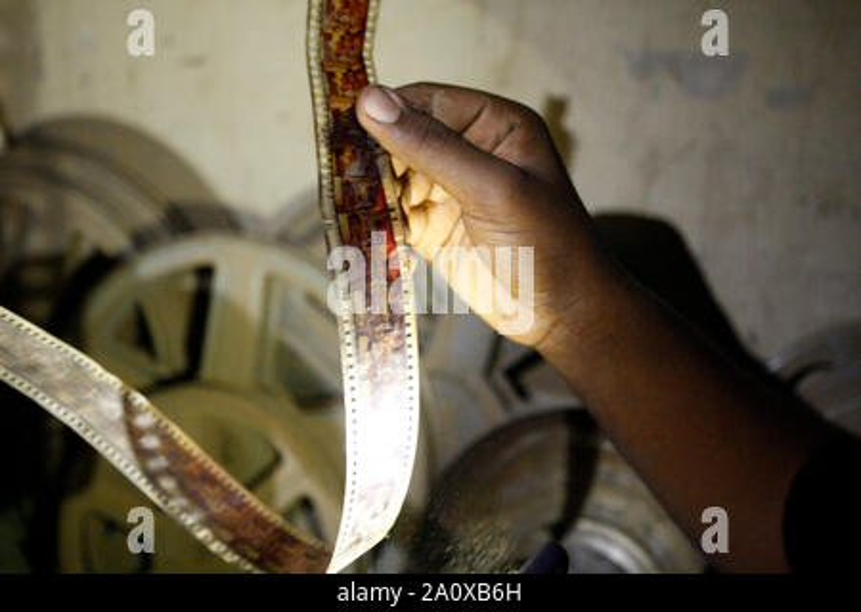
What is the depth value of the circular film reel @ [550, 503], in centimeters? 101.0 centimeters.
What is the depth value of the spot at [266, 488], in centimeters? 103.2 centimeters.
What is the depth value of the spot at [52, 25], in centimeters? 104.2 centimeters.
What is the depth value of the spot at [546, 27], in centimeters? 95.1 centimeters.
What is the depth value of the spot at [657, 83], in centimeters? 95.6 centimeters.
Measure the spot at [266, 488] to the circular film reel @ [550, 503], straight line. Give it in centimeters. 35.2 centimeters.
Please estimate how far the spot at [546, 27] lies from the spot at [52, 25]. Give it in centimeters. 61.8 centimeters.
